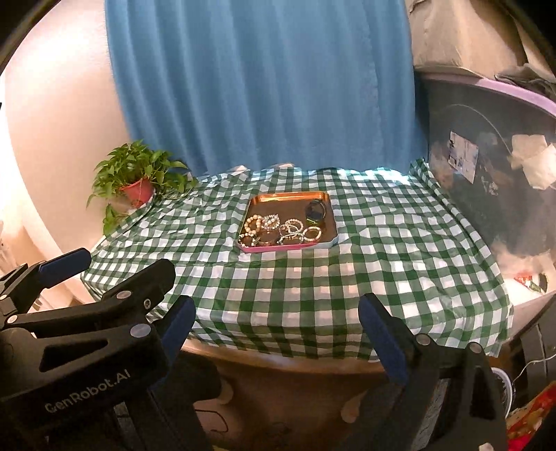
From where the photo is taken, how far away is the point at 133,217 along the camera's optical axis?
0.731 metres

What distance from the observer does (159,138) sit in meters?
0.791

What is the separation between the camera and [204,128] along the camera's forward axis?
2.443 feet

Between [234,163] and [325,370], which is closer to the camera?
[325,370]

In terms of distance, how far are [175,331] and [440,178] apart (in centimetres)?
85.0

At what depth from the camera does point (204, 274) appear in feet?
1.582

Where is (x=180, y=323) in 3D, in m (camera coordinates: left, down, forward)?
(0.047, 0.042, 0.089)

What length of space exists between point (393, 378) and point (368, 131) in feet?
2.528

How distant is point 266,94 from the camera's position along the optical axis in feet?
2.209

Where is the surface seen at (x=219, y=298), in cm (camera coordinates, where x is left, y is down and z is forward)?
(12.1, 13.2, 42.4)

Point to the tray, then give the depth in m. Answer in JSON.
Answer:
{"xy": [288, 199], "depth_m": 0.690}

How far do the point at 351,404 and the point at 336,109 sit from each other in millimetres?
997

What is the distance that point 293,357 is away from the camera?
450 millimetres

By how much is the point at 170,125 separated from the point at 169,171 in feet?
0.692

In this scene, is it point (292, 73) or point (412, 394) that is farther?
point (292, 73)

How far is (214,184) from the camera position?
82.8 centimetres

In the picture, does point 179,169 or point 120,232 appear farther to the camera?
point 179,169

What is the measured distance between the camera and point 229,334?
42.4 cm
